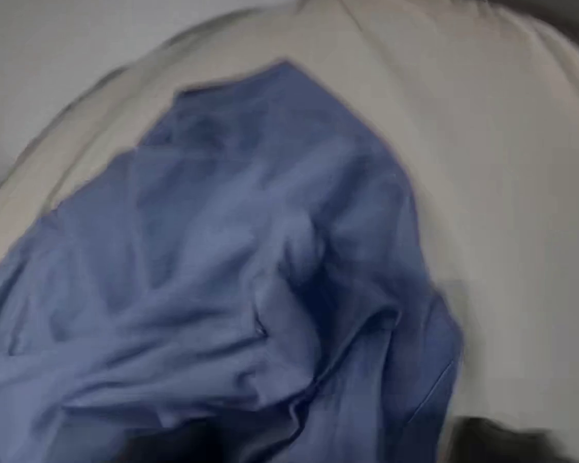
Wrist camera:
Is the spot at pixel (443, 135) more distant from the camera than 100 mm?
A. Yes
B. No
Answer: A
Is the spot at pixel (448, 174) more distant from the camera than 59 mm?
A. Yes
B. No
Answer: A
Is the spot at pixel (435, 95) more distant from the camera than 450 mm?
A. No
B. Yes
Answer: A
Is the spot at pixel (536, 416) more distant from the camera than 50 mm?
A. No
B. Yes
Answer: B
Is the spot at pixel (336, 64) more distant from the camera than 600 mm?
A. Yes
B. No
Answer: B
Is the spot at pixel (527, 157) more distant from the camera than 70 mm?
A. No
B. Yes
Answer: B
